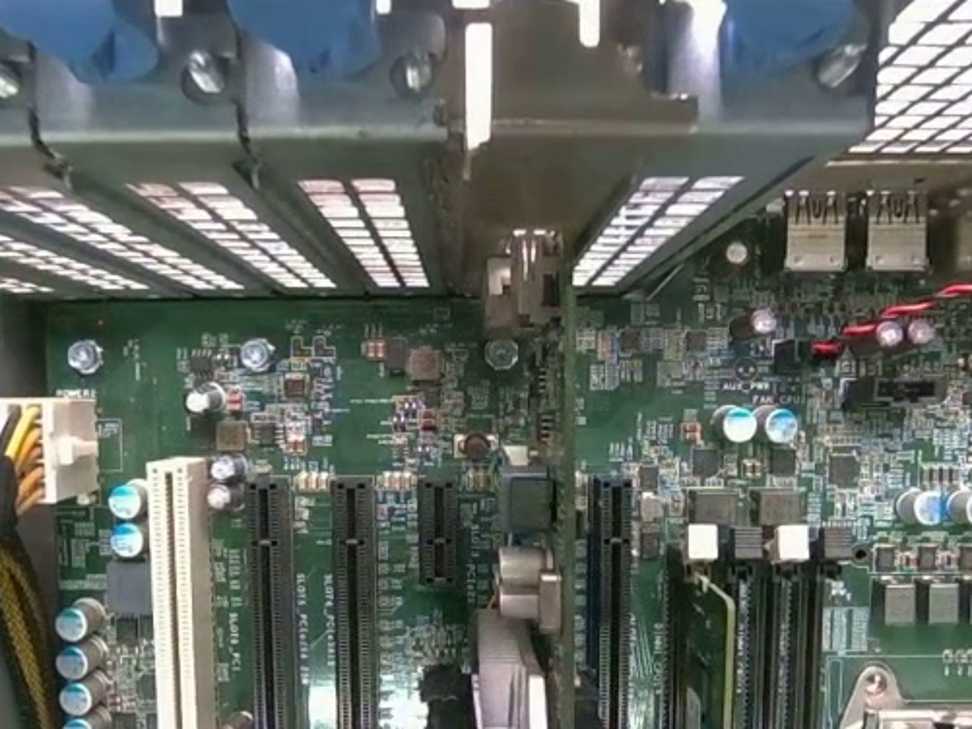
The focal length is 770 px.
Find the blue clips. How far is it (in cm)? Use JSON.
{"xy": [319, 20], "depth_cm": 6.4}
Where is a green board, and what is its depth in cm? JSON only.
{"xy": [338, 398], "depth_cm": 18.4}
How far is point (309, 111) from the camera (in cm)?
7.4
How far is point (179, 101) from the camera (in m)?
0.07
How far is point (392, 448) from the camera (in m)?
0.18
